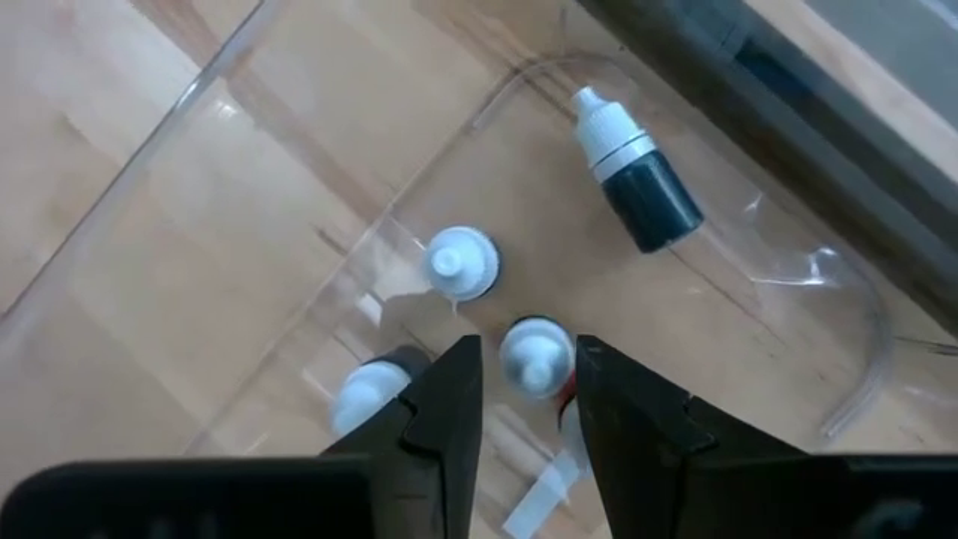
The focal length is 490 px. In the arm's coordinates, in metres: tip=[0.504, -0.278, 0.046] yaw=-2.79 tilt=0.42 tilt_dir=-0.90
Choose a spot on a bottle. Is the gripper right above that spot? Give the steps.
Bottle: pixel (535, 357)
Going straight down, the gripper lands at: (529, 353)
Offset right in the picture ≈ 0.001 m
Offset up in the picture ≈ 0.000 m
Picture right, in the arm's axes = (cos(yaw), sin(yaw)) = (cos(-2.79), sin(-2.79)) = (-0.939, -0.344)
Picture up, in the arm's axes = (-sin(yaw), cos(yaw)) = (0.344, -0.939)
Move = offset right · picture right + offset up · picture up = 0.001 · (-0.939, -0.344) + 0.000 · (0.344, -0.939) = (-0.001, 0.000) m
Goal = tip + move = (0.504, -0.278) + (-0.001, 0.000) = (0.503, -0.278) m
Length of the move = √((-0.001)² + 0.000²) = 0.001 m
Lined up (within 0.02 m)? 0.001 < 0.02, so yes
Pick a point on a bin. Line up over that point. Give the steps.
Bin: pixel (225, 178)
Going straight down, the gripper lands at: (529, 353)
Offset right in the picture ≈ -0.102 m
Offset up in the picture ≈ 0.050 m
Picture right, in the arm's axes = (cos(yaw), sin(yaw)) = (cos(-2.79), sin(-2.79)) = (-0.939, -0.344)
Picture up, in the arm's axes = (-sin(yaw), cos(yaw)) = (0.344, -0.939)
Move = offset right · picture right + offset up · picture up = -0.102 · (-0.939, -0.344) + 0.050 · (0.344, -0.939) = (0.113, -0.012) m
Goal = tip + move = (0.504, -0.278) + (0.113, -0.012) = (0.617, -0.290) m
Length of the move = √(0.113² + (-0.012)²) = 0.114 m
Lined up already (within 0.02 m)? 0.114 ≥ 0.02, so no
